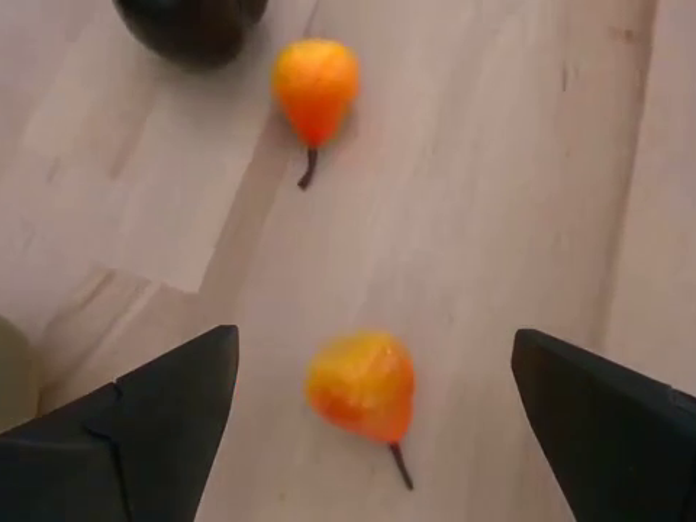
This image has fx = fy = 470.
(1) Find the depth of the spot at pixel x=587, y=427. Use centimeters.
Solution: 8.4 centimeters
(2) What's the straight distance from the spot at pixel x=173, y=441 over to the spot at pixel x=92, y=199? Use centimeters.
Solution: 13.7 centimeters
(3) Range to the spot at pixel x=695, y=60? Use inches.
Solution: 7.5 inches
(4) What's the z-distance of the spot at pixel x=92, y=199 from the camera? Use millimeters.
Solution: 176 millimeters
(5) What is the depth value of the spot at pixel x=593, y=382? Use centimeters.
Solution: 8.2 centimeters
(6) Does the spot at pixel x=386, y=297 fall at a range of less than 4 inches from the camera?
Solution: No
